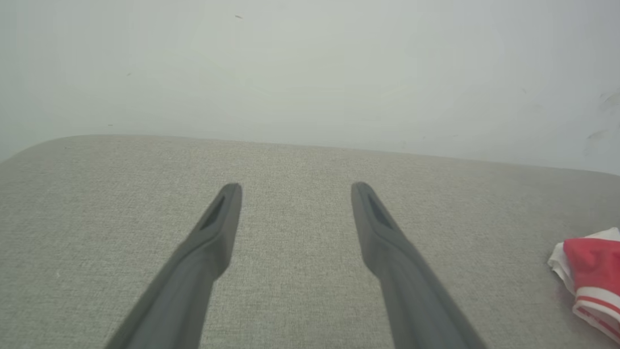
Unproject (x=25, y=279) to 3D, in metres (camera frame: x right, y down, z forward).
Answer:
(-0.213, 0.079, 0.194)

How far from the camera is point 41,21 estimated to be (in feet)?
1.476

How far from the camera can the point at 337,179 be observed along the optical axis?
0.348 meters

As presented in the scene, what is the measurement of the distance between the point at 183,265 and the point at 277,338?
14.3cm

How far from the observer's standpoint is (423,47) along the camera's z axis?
517 millimetres

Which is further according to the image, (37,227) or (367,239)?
(37,227)

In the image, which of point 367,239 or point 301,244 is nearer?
point 367,239

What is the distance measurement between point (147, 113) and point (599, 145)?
1.056 meters

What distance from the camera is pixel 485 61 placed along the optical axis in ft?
1.767

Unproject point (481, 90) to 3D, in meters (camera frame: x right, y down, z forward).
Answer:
(0.356, -0.174, 0.571)

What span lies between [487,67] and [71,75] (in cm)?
81.2

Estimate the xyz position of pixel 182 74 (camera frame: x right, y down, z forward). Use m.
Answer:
(-0.243, -0.189, 0.516)

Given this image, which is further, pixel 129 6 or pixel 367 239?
pixel 129 6

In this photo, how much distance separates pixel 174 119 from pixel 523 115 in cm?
75.4

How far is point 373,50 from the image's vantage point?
515 millimetres

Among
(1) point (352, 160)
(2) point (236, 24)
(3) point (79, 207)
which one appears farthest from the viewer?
(2) point (236, 24)

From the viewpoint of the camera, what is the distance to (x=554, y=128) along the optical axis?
0.629 metres

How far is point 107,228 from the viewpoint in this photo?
0.242 metres

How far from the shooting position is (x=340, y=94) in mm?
554

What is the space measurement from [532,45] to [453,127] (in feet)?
0.683

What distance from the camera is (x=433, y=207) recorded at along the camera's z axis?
0.321 metres

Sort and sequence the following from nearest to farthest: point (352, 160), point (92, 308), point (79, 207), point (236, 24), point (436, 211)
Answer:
point (92, 308)
point (79, 207)
point (436, 211)
point (352, 160)
point (236, 24)

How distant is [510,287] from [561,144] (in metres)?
0.624
